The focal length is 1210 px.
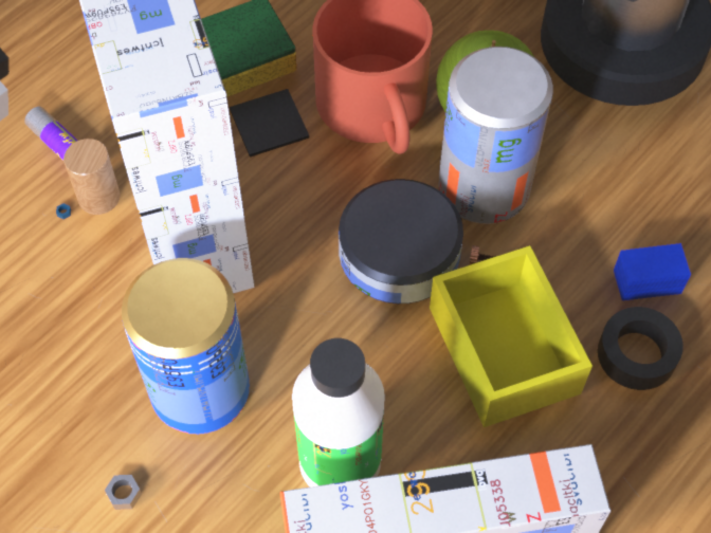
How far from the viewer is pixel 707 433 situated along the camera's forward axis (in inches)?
31.06

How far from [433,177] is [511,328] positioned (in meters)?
0.134

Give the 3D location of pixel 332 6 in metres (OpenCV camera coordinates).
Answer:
(-0.016, -0.188, 0.876)

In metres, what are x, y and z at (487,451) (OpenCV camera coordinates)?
(0.085, 0.119, 0.782)

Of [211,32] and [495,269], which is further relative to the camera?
[211,32]

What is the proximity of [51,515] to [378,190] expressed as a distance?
1.005ft

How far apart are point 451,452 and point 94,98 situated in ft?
1.273

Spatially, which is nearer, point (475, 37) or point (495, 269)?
point (495, 269)

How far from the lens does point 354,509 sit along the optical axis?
0.667 metres

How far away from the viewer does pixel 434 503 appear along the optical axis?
0.669 m

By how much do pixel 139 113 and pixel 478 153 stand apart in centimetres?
24.6

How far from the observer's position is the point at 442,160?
2.768 feet

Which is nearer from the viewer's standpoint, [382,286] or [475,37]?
[382,286]

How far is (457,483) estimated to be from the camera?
0.674 m

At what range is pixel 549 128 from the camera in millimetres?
910

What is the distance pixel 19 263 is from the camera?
85.1 centimetres

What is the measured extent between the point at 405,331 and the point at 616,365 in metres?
0.140

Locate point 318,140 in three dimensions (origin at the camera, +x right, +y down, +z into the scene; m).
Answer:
(-0.027, -0.094, 0.905)

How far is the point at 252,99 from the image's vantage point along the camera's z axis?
3.016 feet

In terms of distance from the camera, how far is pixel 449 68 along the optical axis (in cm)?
86.7

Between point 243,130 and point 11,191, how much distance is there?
17.7 cm
